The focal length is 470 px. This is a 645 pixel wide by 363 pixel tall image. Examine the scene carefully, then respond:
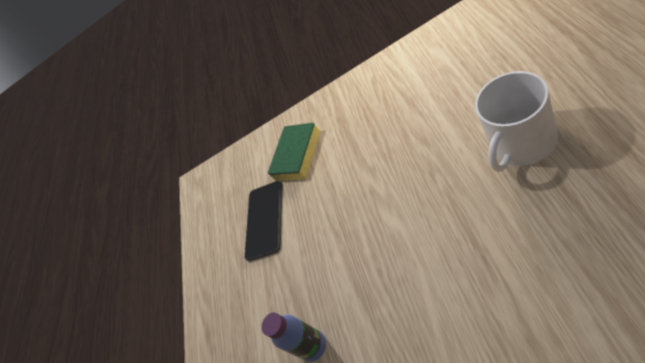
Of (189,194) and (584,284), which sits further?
(189,194)

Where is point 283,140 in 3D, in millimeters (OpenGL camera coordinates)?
(-75, 79, -900)

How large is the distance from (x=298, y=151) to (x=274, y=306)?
278 mm

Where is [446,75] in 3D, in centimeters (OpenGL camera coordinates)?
(21.6, 18.4, -81.5)

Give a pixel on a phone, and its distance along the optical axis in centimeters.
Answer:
(264, 221), 84.0 centimeters

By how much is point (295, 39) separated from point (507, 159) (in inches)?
92.91

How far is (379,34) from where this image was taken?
7.993ft

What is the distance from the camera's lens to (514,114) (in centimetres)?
69.2

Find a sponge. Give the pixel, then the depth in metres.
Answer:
[294, 152], 0.865 metres

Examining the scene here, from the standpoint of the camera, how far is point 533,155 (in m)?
0.633

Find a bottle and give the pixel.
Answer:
(294, 336)

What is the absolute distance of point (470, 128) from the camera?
731 mm

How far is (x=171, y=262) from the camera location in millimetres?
2315

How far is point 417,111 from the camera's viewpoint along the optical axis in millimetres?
806

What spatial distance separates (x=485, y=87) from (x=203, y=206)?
0.593 metres

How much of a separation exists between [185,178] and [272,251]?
0.357 meters

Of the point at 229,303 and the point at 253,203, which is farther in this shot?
the point at 253,203

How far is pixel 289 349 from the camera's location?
61.3cm

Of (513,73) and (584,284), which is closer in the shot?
(584,284)

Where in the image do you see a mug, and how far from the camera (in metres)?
(515, 106), 0.680 metres

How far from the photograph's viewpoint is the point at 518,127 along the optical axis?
588 millimetres
